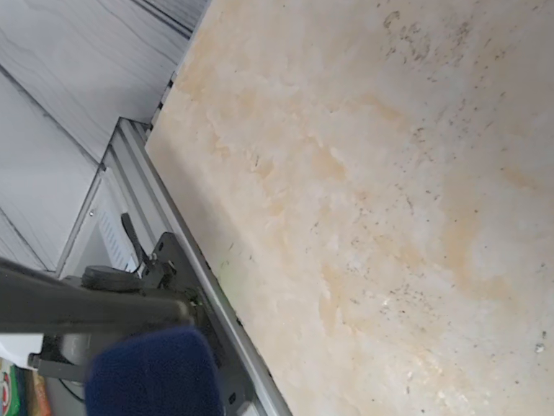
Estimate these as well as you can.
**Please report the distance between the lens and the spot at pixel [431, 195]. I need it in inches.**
Approximately 13.0in

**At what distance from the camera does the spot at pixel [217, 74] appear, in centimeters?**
Approximately 51.1cm

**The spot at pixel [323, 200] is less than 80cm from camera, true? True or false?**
True

